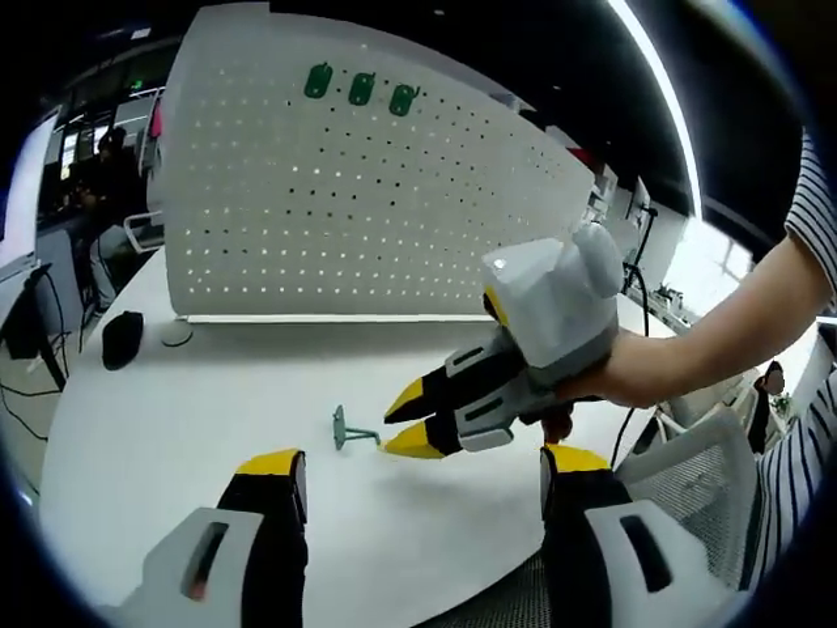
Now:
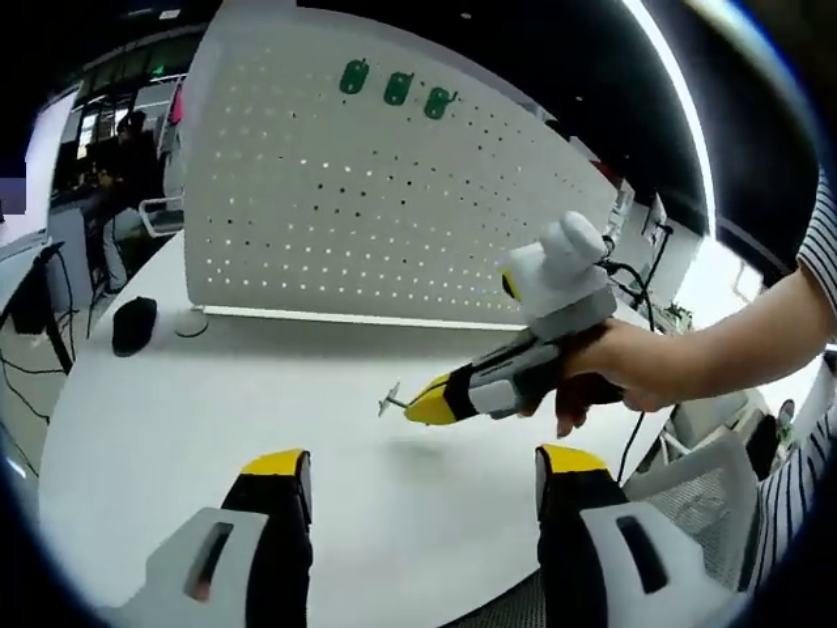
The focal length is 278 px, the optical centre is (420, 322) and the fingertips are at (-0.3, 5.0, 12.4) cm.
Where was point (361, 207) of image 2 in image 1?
[333, 207]
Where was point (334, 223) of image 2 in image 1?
[307, 225]
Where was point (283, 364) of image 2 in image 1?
[266, 368]
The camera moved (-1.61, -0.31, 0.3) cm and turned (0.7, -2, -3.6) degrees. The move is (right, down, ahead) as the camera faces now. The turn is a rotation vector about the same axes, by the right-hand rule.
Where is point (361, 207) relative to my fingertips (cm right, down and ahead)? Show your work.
In image 1: (333, 207)
Lens distortion: too large to triangulate
Depth by eye ~ 30.6 cm
Right of the camera ~ -7.0 cm
Down from the camera ~ -13.7 cm
From the fingertips = (right, down, depth) - fingertips = (-7.0, -13.7, 30.6) - (-0.3, 5.0, 12.4) = (-6.7, -18.7, 18.2) cm
Would the fingertips close on that exact spot? no
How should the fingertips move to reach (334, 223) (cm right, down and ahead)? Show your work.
In image 1: (307, 225)
Lens distortion: small
Corrected for the turn = (307, 225) rotated by (-0.7, 2, 3.6) degrees = (325, 224)
Shift in x = 325 - 334 = -9 px, too small to triangulate
Depth by eye ~ 30.4 cm
Right of the camera ~ -10.3 cm
Down from the camera ~ -11.8 cm
From the fingertips = (right, down, depth) - fingertips = (-10.3, -11.8, 30.4) - (-0.3, 5.0, 12.4) = (-10.0, -16.8, 18.0) cm
Would the fingertips close on that exact spot? no
